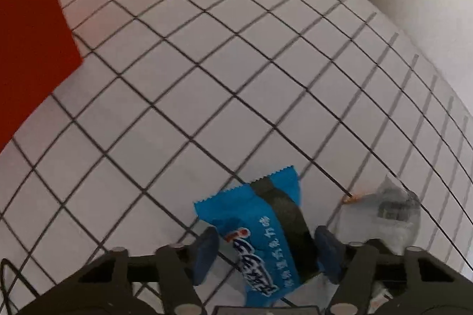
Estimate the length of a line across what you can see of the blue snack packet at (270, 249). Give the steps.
True span ≈ 6.6 cm
Edge pixels: (243, 184), (288, 293)
Apparent span = √((288 − 243)² + (293 − 184)²) = 118 px
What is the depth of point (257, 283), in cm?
13.6
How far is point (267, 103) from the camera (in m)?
0.193
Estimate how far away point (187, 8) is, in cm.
19.0
